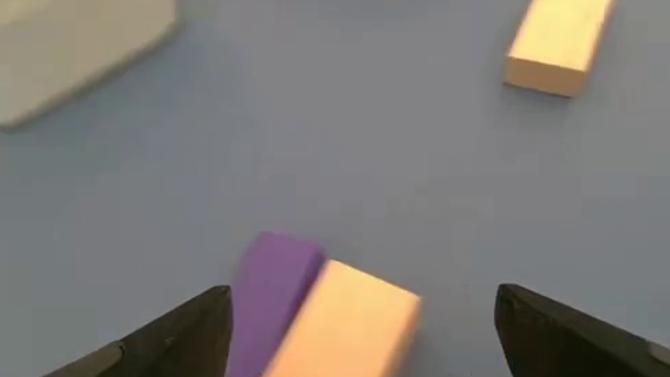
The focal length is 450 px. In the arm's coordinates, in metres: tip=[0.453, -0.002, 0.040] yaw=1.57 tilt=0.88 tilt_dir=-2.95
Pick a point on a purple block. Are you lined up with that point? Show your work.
Purple block: at (267, 319)
Spot straight below the gripper: (370, 324)
Error right in the picture ≈ -0.035 m
Error up in the picture ≈ 0.007 m
Picture right, in the arm's axes = (cos(yaw), sin(yaw)) = (cos(1.57), sin(1.57)) = (0.001, 1.000)
Picture up, in the arm's axes = (-sin(yaw), cos(yaw)) = (-1.000, 0.001)
Move = error right * picture right + error up * picture up = -0.035 * (0.001, 1.000) + 0.007 * (-1.000, 0.001) = (-0.007, -0.035) m
Goal = tip + move = (0.453, -0.002) + (-0.007, -0.035) = (0.446, -0.037) m
Distance to move = sqrt((-0.007)^2 + (-0.035)^2) = 0.036 m
Lined up (within 0.02 m)? 0.036 >= 0.02, so no
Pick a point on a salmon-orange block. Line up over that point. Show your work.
Salmon-orange block: at (328, 362)
Spot straight below the gripper: (370, 324)
Error right in the picture ≈ -0.012 m
Error up in the picture ≈ -0.010 m
Picture right, in the arm's axes = (cos(yaw), sin(yaw)) = (cos(1.57), sin(1.57)) = (0.001, 1.000)
Picture up, in the arm's axes = (-sin(yaw), cos(yaw)) = (-1.000, 0.001)
Move = error right * picture right + error up * picture up = -0.012 * (0.001, 1.000) + (-0.010) * (-1.000, 0.001) = (0.010, -0.012) m
Goal = tip + move = (0.453, -0.002) + (0.010, -0.012) = (0.463, -0.014) m
Distance to move = sqrt(0.010^2 + (-0.012)^2) = 0.016 m
Lined up already (within 0.02 m)? 0.016 < 0.02, so yes
